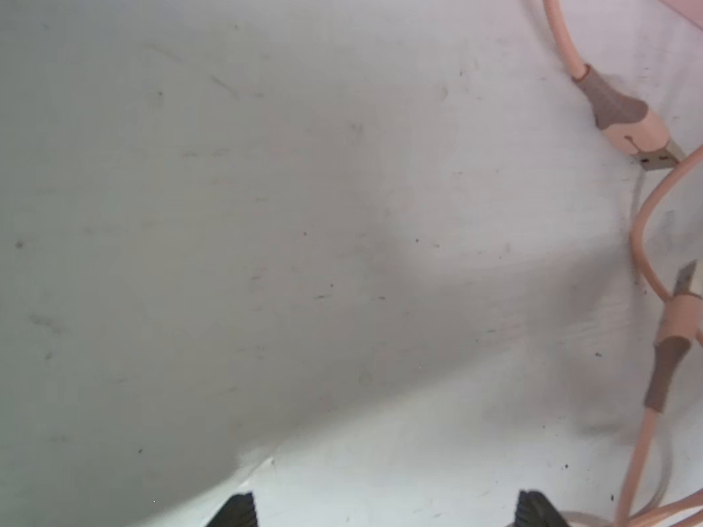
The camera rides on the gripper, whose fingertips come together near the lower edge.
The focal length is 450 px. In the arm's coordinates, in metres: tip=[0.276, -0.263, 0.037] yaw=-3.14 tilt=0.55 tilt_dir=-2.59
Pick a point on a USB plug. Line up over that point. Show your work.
USB plug: pixel (648, 146)
Where the gripper would land: (342, 448)
Error right in the image: about 0.096 m
Error up in the image: about 0.074 m
Image right, in the arm's axes = (cos(yaw), sin(yaw)) = (cos(-3.14), sin(-3.14)) = (-1.000, -0.002)
Image up, in the arm's axes = (-sin(yaw), cos(yaw)) = (0.002, -1.000)
Move = error right * image right + error up * image up = 0.096 * (-1.000, -0.002) + 0.074 * (0.002, -1.000) = (-0.096, -0.074) m
New position = tip + move = (0.276, -0.263) + (-0.096, -0.074) = (0.180, -0.337) m
Length of the move = sqrt((-0.096)^2 + (-0.074)^2) = 0.121 m
Lined up before moving (within 0.02 m)? 0.121 >= 0.02, so no
